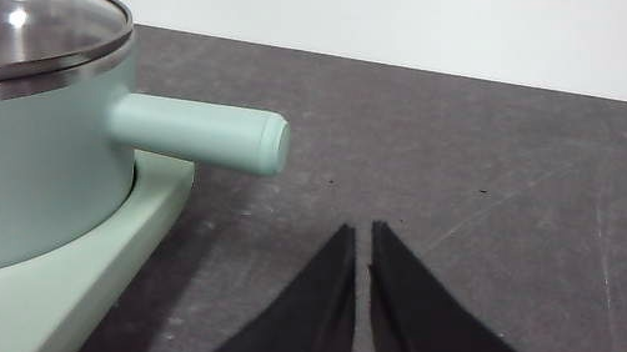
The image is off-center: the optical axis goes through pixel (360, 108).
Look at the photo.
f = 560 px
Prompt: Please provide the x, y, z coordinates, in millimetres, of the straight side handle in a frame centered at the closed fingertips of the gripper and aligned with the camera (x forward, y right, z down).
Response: (139, -74, -18)

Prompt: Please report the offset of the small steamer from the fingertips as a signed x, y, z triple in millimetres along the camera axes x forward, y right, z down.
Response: (114, -139, -8)

